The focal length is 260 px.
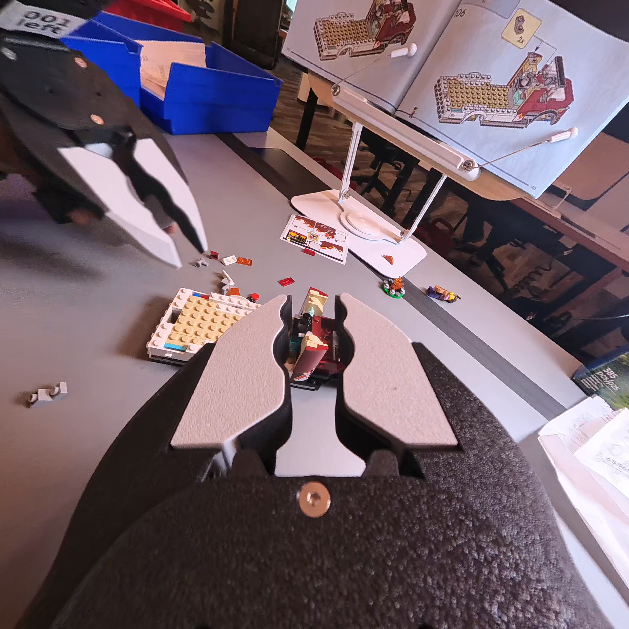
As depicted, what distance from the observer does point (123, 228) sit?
181 mm

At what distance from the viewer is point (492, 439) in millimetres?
64

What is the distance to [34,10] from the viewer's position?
0.139m

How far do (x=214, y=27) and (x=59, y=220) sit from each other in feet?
23.250

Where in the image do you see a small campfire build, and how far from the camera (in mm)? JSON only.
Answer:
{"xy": [394, 287], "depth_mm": 361}

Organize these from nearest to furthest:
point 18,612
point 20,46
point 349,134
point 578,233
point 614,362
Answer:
point 18,612 → point 20,46 → point 614,362 → point 578,233 → point 349,134

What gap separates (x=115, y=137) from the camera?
194 mm

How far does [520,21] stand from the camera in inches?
9.78

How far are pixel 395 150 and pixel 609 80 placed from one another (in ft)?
7.230

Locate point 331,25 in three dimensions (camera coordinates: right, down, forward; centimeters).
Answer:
(2.1, -35.5, 32.4)

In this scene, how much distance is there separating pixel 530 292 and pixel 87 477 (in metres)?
2.350

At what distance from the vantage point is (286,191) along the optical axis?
1.525 feet

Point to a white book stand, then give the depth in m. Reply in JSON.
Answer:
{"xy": [360, 228], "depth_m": 0.437}

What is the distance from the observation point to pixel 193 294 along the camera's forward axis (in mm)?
231

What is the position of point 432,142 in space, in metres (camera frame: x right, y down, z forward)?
(0.133, -0.193, 0.296)

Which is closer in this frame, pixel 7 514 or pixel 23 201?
pixel 7 514

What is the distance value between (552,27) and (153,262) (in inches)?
17.15

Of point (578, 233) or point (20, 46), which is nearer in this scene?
point (20, 46)

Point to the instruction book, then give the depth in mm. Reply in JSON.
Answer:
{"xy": [476, 68], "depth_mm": 268}

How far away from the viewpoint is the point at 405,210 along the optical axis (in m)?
2.692
